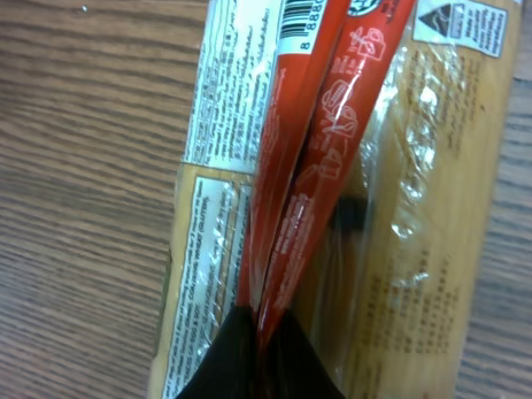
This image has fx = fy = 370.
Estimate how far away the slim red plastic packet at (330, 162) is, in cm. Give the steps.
True size ≈ 1.1 cm
Edge pixels: (303, 152), (348, 169)
Size in the image = √((348 - 303)² + (169 - 152)²) = 48 px
Depth = focal length · true size / size in the image = 370 · 1.1 / 48 = 8.5 cm
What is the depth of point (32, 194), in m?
0.15
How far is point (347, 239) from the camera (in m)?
0.09
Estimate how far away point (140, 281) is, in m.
0.14
